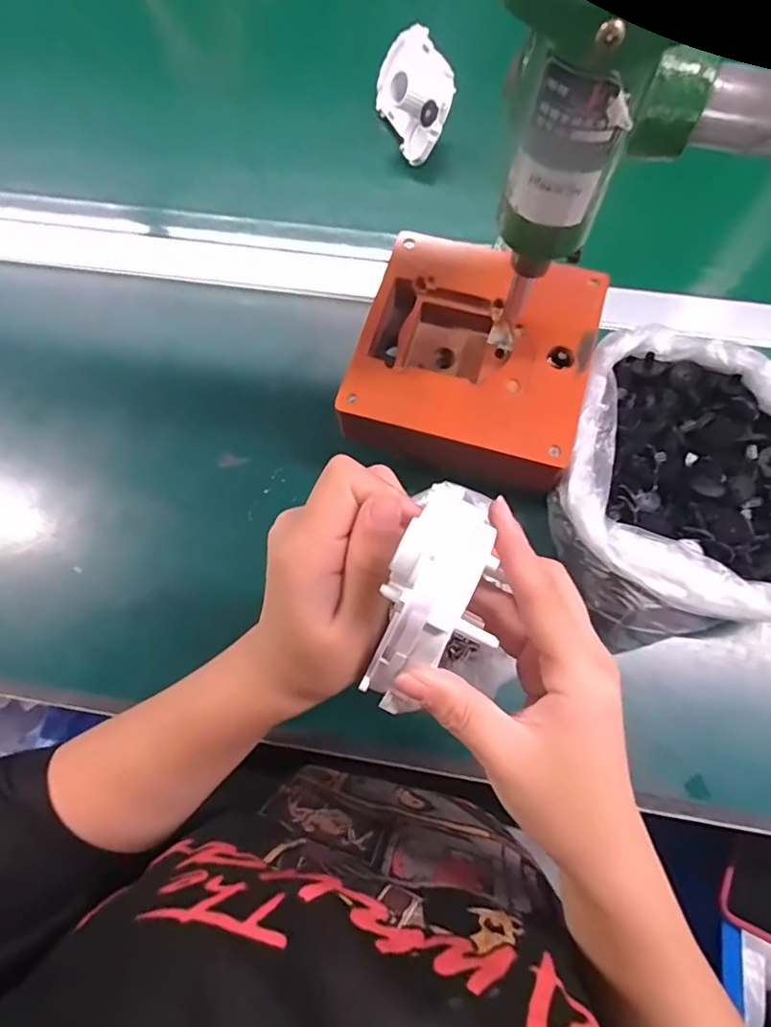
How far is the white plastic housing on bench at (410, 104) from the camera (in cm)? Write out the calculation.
Opposite edges: (415, 23), (414, 167)
Physical size ≈ 12.8 cm
Size in the image = sqrt((415 - 414)^2 + (167 - 23)^2) = 144 px
Focal length ≈ 540 px
Distance = focal length * physical size / size in the image = 540 * 12.8 / 144 = 48.0 cm
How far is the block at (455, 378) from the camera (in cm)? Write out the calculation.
Opposite edges: (357, 342), (584, 393)
Physical size ≈ 16.0 cm
Size in the image = sqrt((584 - 357)^2 + (393 - 342)^2) = 233 px
Distance = focal length * physical size / size in the image = 540 * 16.0 / 233 = 37.1 cm
